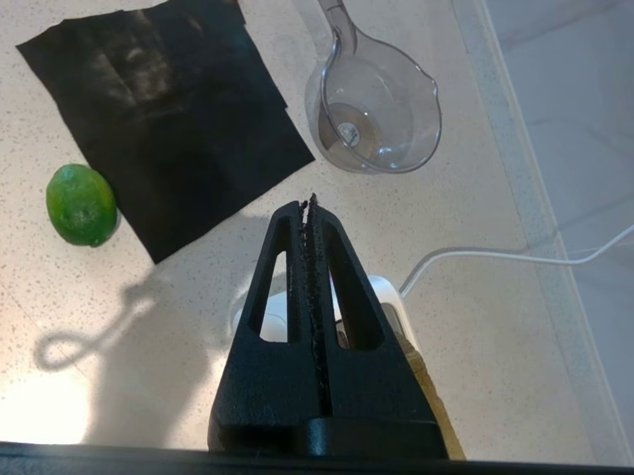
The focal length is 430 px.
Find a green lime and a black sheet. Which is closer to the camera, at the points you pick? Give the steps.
Green lime: at (79, 195), depth ≈ 39.1 cm
Black sheet: at (152, 73), depth ≈ 47.4 cm
Comparison: 39.1 < 47.4
Answer: green lime
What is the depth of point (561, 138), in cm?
61.5
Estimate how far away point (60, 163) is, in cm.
43.0
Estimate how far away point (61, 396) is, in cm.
39.8
